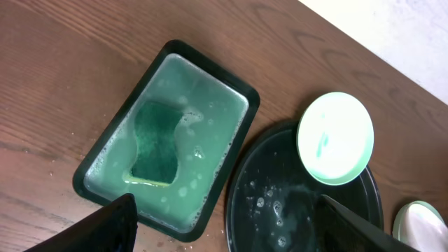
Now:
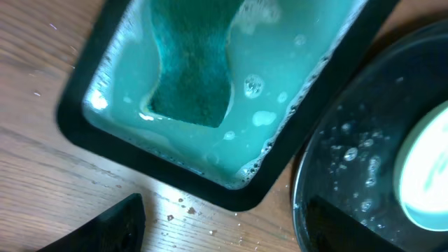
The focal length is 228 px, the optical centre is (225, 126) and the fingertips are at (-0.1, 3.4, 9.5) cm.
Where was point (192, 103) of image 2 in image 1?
[156, 169]
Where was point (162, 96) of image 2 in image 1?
[137, 167]
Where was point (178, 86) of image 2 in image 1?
[148, 160]
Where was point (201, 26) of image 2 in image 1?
[161, 128]
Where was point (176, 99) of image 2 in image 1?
[146, 167]
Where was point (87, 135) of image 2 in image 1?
[87, 193]
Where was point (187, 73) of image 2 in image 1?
[153, 152]
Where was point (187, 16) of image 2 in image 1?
[154, 124]
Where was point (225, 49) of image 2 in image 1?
[173, 141]
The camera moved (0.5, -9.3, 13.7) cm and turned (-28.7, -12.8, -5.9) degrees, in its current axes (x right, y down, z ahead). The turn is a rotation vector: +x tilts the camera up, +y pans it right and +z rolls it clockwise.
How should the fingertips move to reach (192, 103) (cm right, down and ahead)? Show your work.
Same point in image 1: (156, 169)
Lens distortion: small
Without the rotation = (156, 169) rotated by (28.7, 12.8, 5.9) degrees = (210, 47)
Shift in y = 47 - 103 = -56 px
Pixels from centre = 47 - 126 = -79 px
Depth = (focal length * move down - pixels from centre * move ahead) / shift = (228 * (-9.3) - (-79) * 13.7) / (-56) = (-2120.4 - (-1082.3)) / (-56) = -1038.1 / (-56) = 18.5 cm
Right of the camera = (x - centre x) * depth / focal length = (192 - 225) * 18.5 / 228 = -2.7 cm
Down from the camera = (y - centre y) * depth / focal length = (103 - 126) * 18.5 / 228 = -1.9 cm
Offset = (right, down, depth) - fingertips = (-2.7, -1.9, 18.5) - (-0.1, 3.4, 9.5) = (-2.6, -5.3, 9.0) cm
Would closing now pinch that exact spot? no
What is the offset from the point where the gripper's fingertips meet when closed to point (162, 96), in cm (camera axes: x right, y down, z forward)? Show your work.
Same point in image 1: (137, 167)
Lens distortion: small
Without the rotation = (137, 167) rotated by (28.7, 12.8, 5.9) degrees = (192, 44)
Shift in y = 44 - 96 = -52 px
Pixels from centre = 44 - 126 = -82 px
Depth = (focal length * move down - pixels from centre * move ahead) / shift = (228 * (-9.3) - (-82) * 13.7) / (-52) = (-2120.4 - (-1123.4)) / (-52) = -997 / (-52) = 19.2 cm
Right of the camera = (x - centre x) * depth / focal length = (162 - 225) * 19.2 / 228 = -5.3 cm
Down from the camera = (y - centre y) * depth / focal length = (96 - 126) * 19.2 / 228 = -2.5 cm
Offset = (right, down, depth) - fingertips = (-5.3, -2.5, 19.2) - (-0.1, 3.4, 9.5) = (-5.2, -5.9, 9.7) cm
Would closing now pinch that exact spot? no
